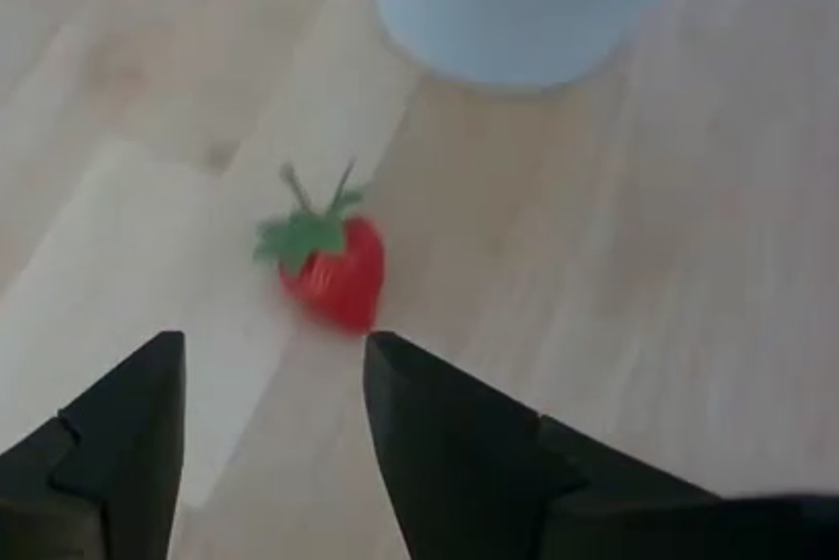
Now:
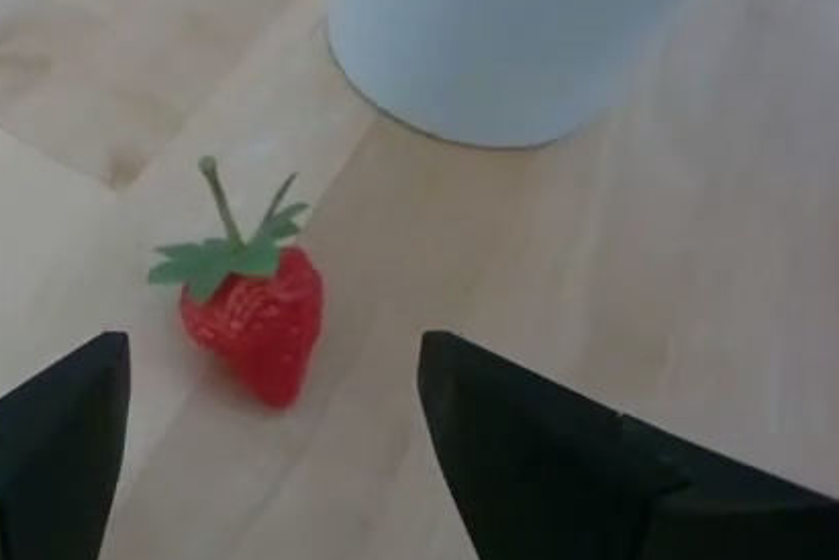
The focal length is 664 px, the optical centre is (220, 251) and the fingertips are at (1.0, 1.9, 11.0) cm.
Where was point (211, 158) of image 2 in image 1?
[289, 163]
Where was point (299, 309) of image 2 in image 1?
[366, 268]
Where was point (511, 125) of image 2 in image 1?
[536, 69]
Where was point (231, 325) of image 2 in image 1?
[317, 287]
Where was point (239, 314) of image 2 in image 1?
[322, 279]
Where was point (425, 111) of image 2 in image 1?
[464, 64]
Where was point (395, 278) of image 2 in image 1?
[446, 222]
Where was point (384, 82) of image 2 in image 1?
[429, 46]
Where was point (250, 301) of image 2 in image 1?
[328, 270]
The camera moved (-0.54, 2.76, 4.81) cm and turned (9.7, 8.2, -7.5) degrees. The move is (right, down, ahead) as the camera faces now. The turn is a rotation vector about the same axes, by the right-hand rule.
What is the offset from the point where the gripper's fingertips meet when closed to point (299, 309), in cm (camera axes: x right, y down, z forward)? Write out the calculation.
In image 1: (366, 268)
Lens distortion: small
Corrected for the turn = (366, 268) rotated by (-9.7, -8.2, 7.5) degrees = (260, 393)
Disparity in y = 393 - 309 = 84 px
Pixels from centre = 393 - 251 = 142 px
Depth = (focal length * move down - pixels from centre * move ahead) / disparity = (664 * 2.76 - 142 * 4.81) / 84 = (1832.64 - 683.02) / 84 = 1149.62 / 84 = 13.7 cm
Right of the camera = (x - centre x) * depth / focal length = (299 - 220) * 13.7 / 664 = 1.6 cm
Down from the camera = (y - centre y) * depth / focal length = (309 - 251) * 13.7 / 664 = 1.2 cm
From the fingertips = (right, down, depth) - fingertips = (1.6, 1.2, 13.7) - (1.0, 1.9, 11.0) = (0.6, -0.7, 2.7) cm
Between the fingers? no
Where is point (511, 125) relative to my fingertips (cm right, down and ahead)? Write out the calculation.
In image 1: (536, 69)
Lens distortion: small
Corrected for the turn = (536, 69) rotated by (-9.7, -8.2, 7.5) degrees = (432, 225)
Disparity in y = 225 - 125 = 100 px
Pixels from centre = 225 - 251 = -26 px
Depth = (focal length * move down - pixels from centre * move ahead) / disparity = (664 * 2.76 - (-26) * 4.81) / 100 = (1832.64 - (-125.06)) / 100 = 1957.7 / 100 = 19.6 cm
Right of the camera = (x - centre x) * depth / focal length = (511 - 220) * 19.6 / 664 = 8.6 cm
Down from the camera = (y - centre y) * depth / focal length = (125 - 251) * 19.6 / 664 = -3.7 cm
From the fingertips = (right, down, depth) - fingertips = (8.6, -3.7, 19.6) - (1.0, 1.9, 11.0) = (7.6, -5.6, 8.6) cm
Between the fingers? no
